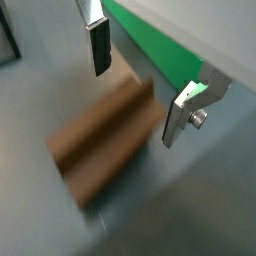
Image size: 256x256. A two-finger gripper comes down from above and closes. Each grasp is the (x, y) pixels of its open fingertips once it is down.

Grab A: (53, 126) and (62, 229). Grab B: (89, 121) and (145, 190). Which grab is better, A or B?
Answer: B

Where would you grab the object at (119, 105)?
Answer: [[97, 116], [146, 184]]

